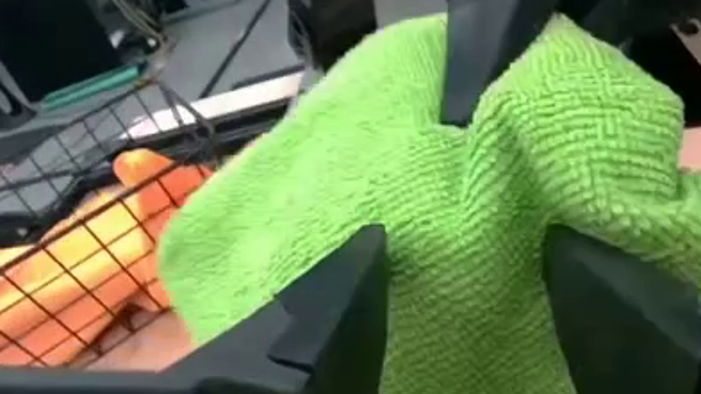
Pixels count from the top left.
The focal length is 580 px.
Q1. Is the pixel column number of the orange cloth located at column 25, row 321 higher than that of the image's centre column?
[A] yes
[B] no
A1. B

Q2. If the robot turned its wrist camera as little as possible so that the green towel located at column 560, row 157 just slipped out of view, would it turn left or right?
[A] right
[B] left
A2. B

